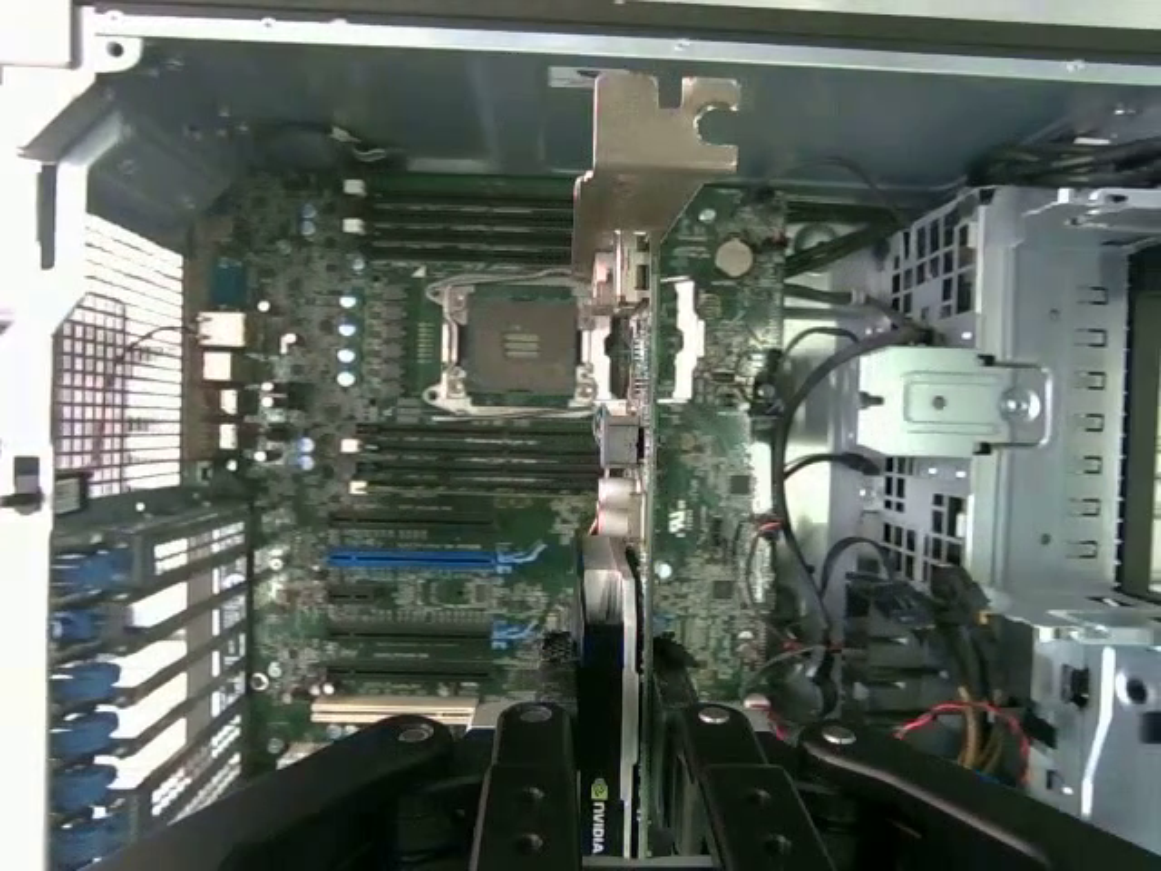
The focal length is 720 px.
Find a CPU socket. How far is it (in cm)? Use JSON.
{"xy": [521, 349], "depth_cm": 38.5}
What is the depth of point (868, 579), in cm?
33.4
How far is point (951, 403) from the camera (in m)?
0.314
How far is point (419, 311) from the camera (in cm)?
38.4
